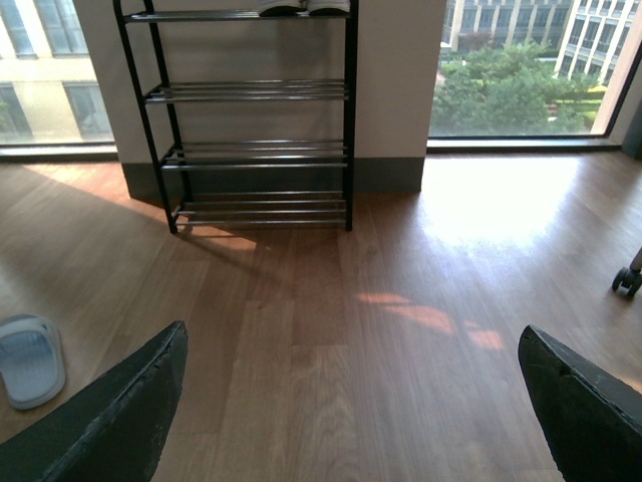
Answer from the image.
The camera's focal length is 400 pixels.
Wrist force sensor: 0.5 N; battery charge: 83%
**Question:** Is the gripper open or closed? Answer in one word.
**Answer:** Open

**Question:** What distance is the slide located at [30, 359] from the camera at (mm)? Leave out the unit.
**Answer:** 718

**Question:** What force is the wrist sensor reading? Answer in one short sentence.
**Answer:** The wrist force sensor reads 0.5 N.

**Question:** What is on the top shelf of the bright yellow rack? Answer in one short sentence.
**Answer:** The rack is black, not yellow, and there are shoes on its top shelf.

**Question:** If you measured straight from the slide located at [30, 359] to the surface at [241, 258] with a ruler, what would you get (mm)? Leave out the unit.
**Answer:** 466

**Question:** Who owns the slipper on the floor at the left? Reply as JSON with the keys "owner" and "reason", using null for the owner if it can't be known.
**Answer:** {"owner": null, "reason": "The photo can't show who owns the slipper."}

